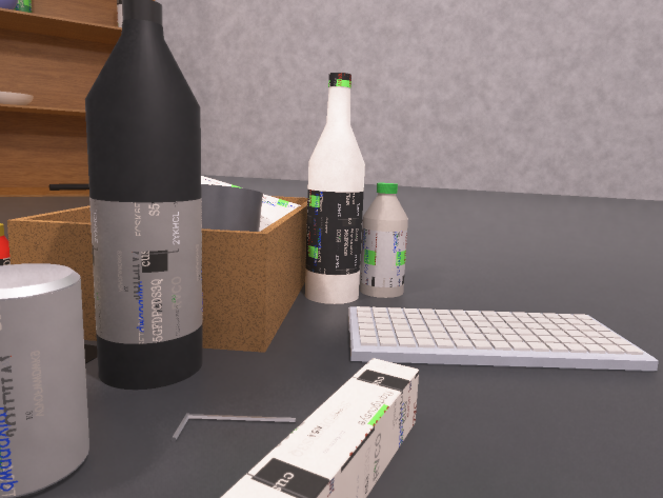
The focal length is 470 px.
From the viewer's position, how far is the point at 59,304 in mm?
270

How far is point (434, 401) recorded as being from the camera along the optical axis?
392 mm

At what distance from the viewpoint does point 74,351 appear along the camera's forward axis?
11.18 inches

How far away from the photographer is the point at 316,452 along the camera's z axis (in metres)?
0.251

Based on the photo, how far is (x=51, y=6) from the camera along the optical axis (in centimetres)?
188.3

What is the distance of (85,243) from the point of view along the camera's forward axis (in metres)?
0.473

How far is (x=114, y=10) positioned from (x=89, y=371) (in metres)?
2.046

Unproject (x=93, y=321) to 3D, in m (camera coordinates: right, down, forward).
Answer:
(-0.241, 0.073, 0.489)

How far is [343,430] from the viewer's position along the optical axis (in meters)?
0.272

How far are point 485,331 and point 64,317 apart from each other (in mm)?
397

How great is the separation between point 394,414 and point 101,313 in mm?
250

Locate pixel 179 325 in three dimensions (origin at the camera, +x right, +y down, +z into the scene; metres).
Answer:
(-0.128, 0.065, 0.404)

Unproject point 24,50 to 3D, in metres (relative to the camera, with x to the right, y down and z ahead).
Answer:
(-1.203, -0.781, 1.869)

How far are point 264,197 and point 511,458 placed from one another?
48.2cm

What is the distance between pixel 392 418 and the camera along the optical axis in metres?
0.306

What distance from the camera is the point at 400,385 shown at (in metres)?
0.324

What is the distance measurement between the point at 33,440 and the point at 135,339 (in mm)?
124
